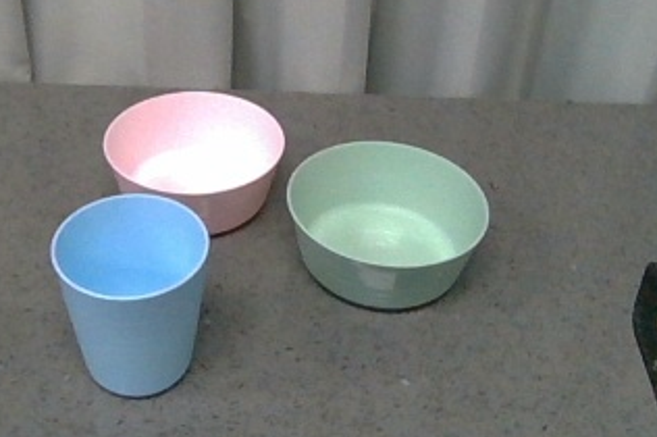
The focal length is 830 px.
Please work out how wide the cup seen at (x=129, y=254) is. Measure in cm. 6.6 centimetres.
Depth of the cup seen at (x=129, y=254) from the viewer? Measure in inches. 17.7 inches.
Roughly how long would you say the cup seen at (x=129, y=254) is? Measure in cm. 10.2 centimetres.
